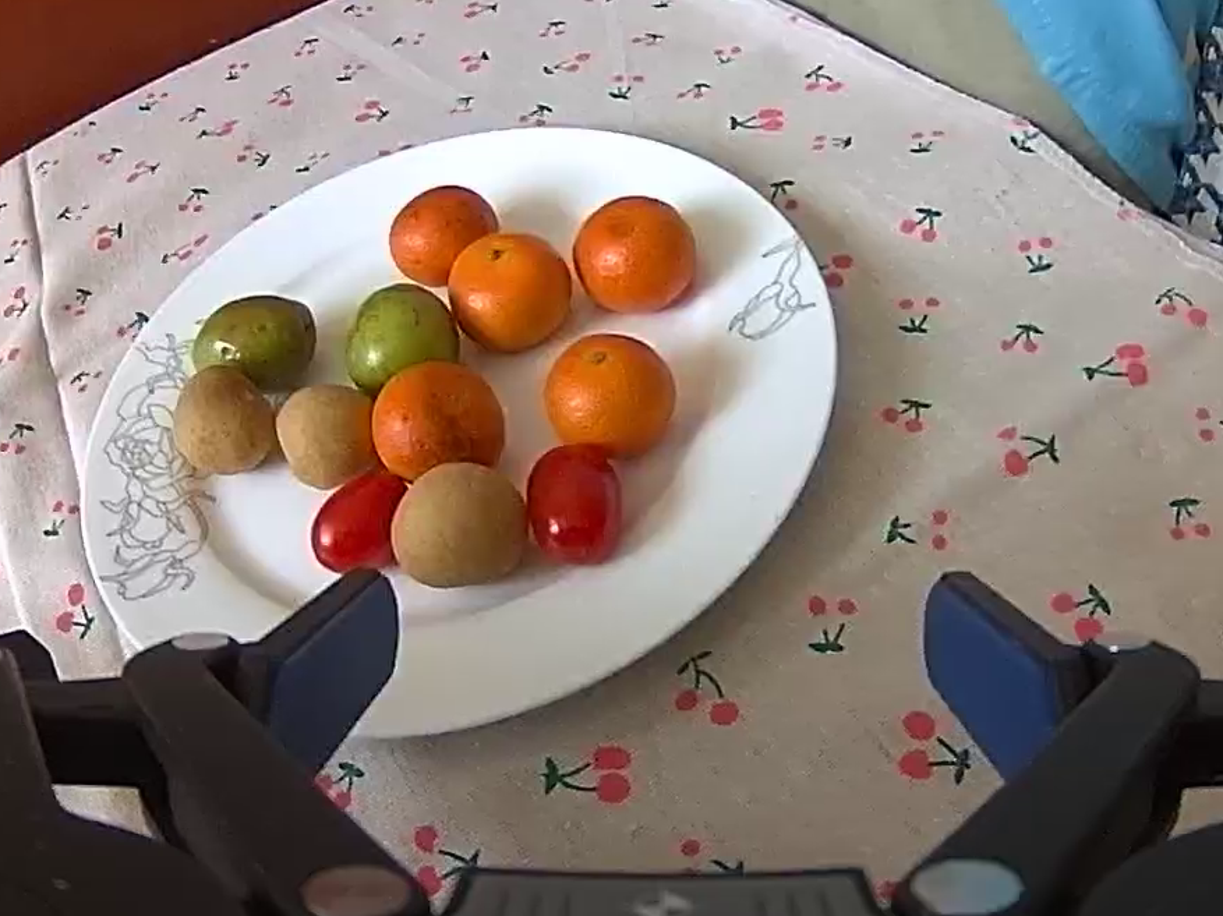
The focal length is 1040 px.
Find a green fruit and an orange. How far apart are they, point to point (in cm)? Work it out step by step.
Green fruit: at (267, 333), depth ≈ 26.5 cm
Orange: at (607, 391), depth ≈ 23.3 cm
Offset across the image ≈ 9.4 cm
Depth offset = 26.5 − 23.3 = 3.2 cm
Total distance = √(offset across the image² + depth offset²) = √(9.4² + 3.2²) = 9.9 cm
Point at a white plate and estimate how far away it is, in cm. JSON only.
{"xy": [188, 554], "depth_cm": 23.7}
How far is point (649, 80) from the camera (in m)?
0.368
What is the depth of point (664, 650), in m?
0.213
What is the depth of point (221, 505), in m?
0.252
